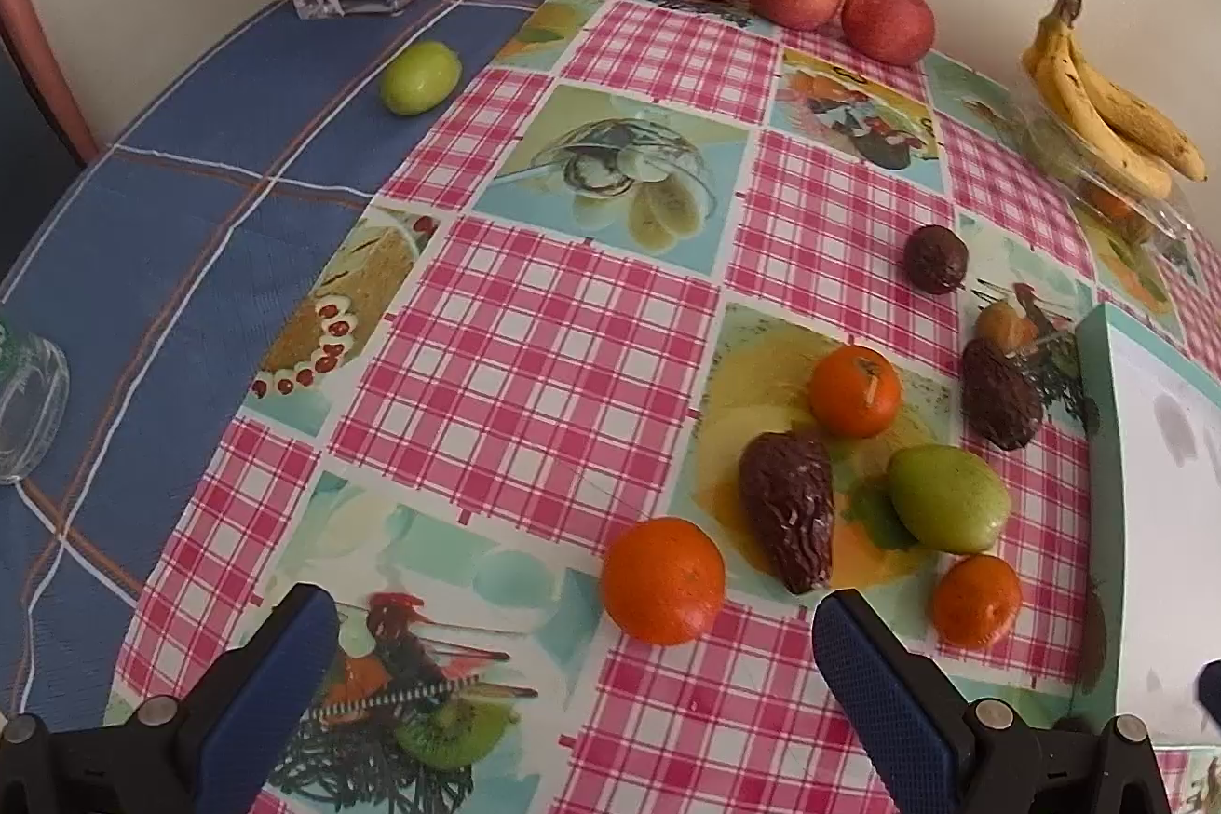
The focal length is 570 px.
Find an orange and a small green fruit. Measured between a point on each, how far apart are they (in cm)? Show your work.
Orange: pixel (661, 570), depth ≈ 15.6 cm
Small green fruit: pixel (423, 74), depth ≈ 26.1 cm
Offset across the image ≈ 25.2 cm
Depth offset = 26.1 - 15.6 = 10.5 cm
Total distance = √(offset across the image² + depth offset²) = √(25.2² + 10.5²) = 27.3 cm
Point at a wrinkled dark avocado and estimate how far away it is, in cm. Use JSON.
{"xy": [785, 469], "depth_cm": 17.0}
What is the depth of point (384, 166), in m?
0.265
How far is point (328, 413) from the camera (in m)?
0.208
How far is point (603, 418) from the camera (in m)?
0.209
